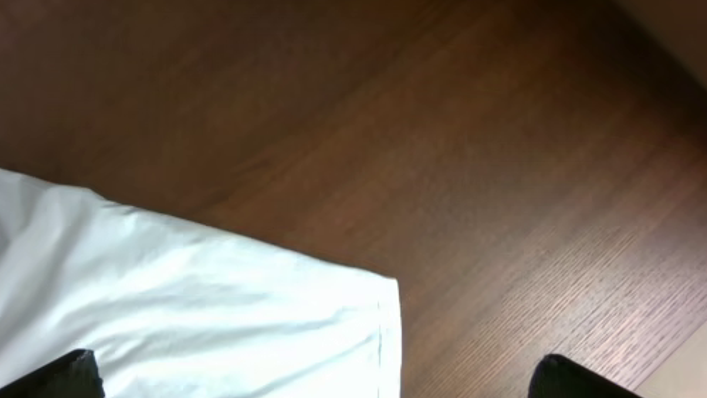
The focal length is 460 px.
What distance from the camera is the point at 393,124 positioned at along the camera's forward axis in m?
0.464

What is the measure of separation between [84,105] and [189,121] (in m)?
0.109

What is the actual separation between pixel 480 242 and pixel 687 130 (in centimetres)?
24.1

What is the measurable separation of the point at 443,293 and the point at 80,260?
33.9 cm

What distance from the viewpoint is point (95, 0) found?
0.465 m

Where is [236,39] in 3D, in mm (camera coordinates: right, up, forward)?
(-121, 164, 467)

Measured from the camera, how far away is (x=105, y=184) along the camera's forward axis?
43.2 centimetres

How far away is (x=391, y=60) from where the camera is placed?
18.72 inches

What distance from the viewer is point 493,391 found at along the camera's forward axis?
0.425m

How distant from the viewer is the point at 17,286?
0.399 m

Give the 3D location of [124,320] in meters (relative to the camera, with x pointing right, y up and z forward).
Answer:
(-0.213, -0.113, 0.408)

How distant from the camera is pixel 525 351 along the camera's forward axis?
43.4 centimetres

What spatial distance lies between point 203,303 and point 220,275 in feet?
0.100

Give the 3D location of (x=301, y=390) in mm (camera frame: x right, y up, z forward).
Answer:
(-47, -173, 411)

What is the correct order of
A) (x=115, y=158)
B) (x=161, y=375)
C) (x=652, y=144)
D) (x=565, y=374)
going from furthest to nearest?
1. (x=652, y=144)
2. (x=115, y=158)
3. (x=161, y=375)
4. (x=565, y=374)

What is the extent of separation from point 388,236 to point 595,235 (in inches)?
7.84

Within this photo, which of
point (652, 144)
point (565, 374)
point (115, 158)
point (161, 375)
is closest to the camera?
point (565, 374)

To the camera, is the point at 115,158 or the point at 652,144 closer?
the point at 115,158

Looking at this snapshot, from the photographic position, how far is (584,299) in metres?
0.447

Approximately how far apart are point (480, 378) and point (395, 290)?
0.360 feet

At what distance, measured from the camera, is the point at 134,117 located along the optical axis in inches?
17.54
